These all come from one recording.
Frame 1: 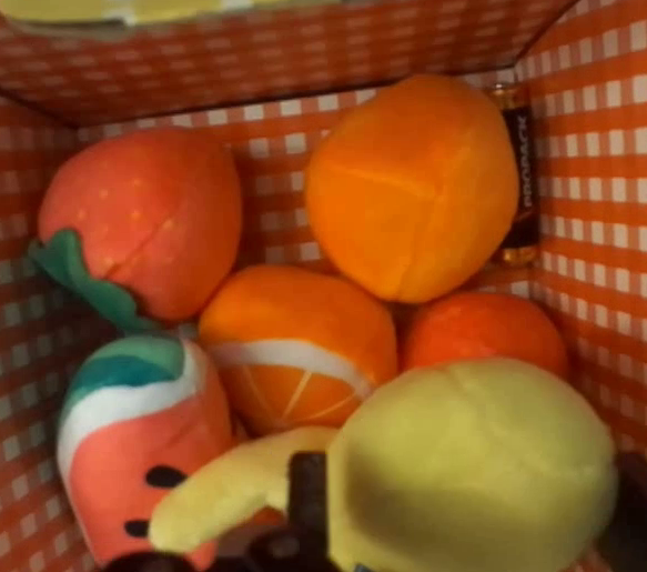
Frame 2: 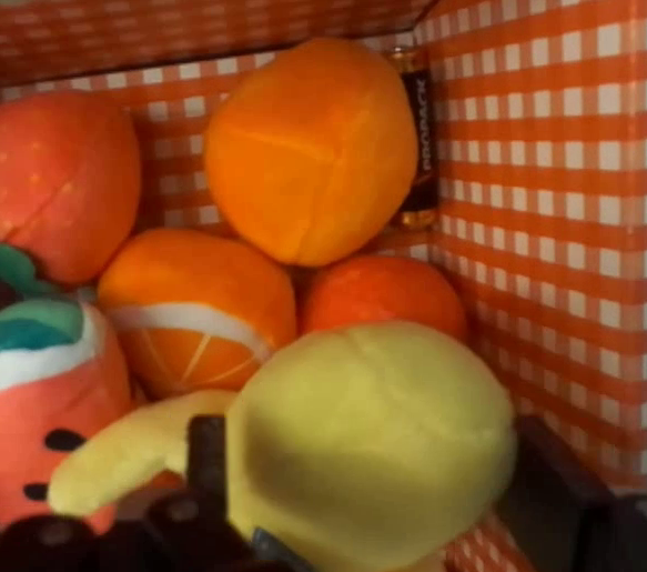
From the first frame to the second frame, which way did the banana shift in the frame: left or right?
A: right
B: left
B: left
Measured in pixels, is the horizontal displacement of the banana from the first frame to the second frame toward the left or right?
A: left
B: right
A: left
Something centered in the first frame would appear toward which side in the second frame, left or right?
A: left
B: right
A: left
